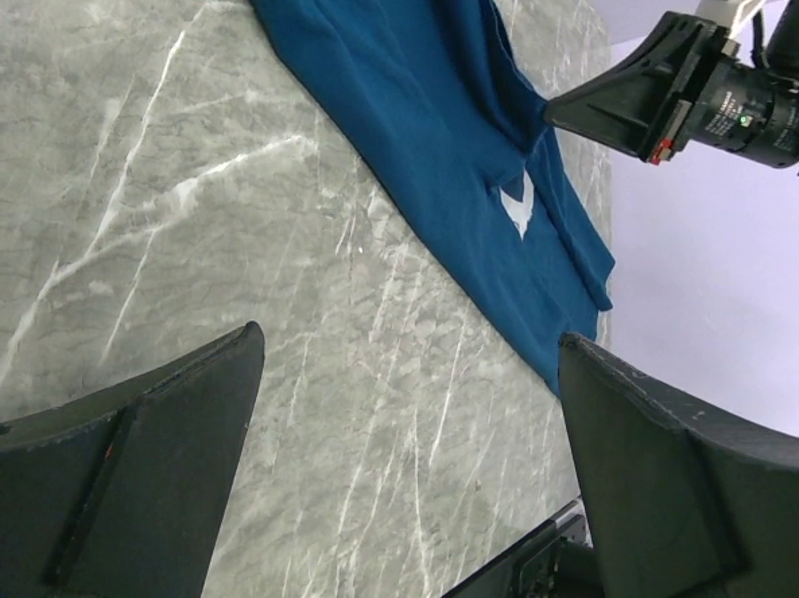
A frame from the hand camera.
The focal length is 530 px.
In order to align with the blue cloth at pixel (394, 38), should the arm translate left or right? Answer: left
Say the depth of the blue cloth. A rough figure will do. Answer: 0.34 m
